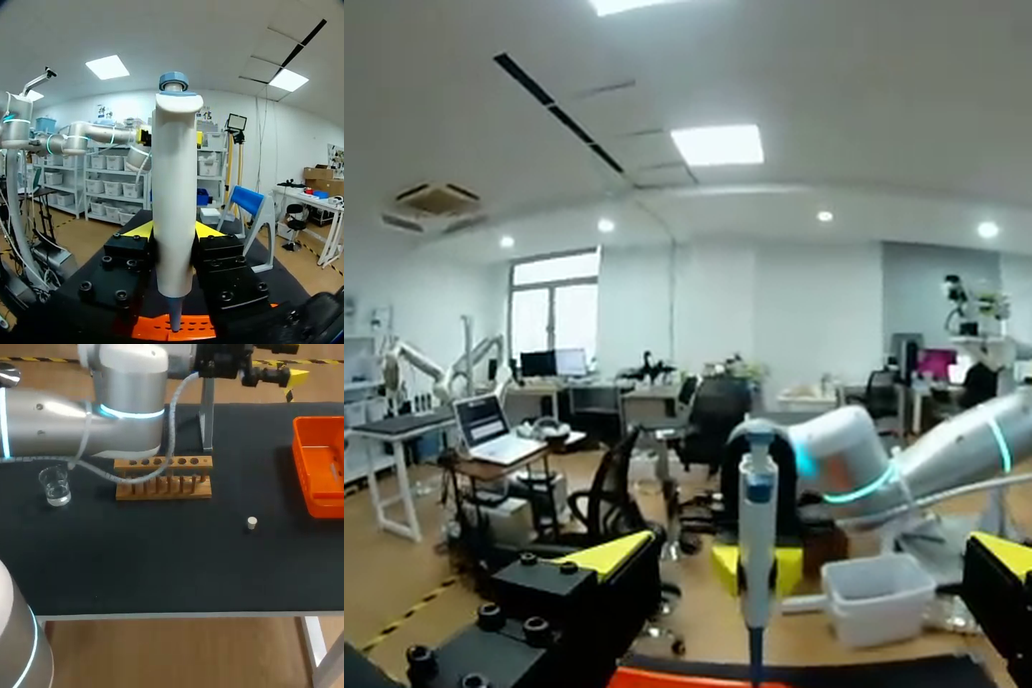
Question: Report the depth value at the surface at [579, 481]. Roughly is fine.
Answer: 3.6 m

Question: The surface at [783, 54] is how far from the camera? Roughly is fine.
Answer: 1.7 m

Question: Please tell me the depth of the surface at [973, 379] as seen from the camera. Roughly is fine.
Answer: 3.5 m

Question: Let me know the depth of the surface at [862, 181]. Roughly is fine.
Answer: 3.2 m

